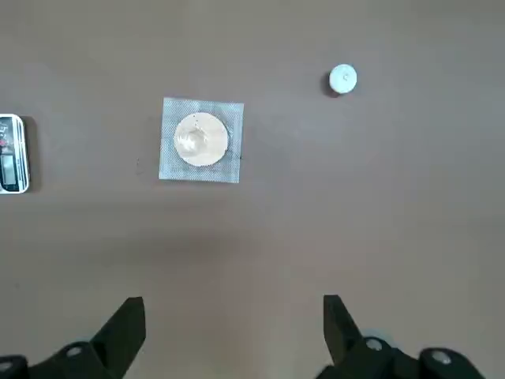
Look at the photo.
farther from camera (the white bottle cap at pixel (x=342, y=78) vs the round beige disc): the white bottle cap
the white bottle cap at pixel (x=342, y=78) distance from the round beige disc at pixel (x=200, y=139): 29.3 centimeters
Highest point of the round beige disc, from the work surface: 13.1 centimeters
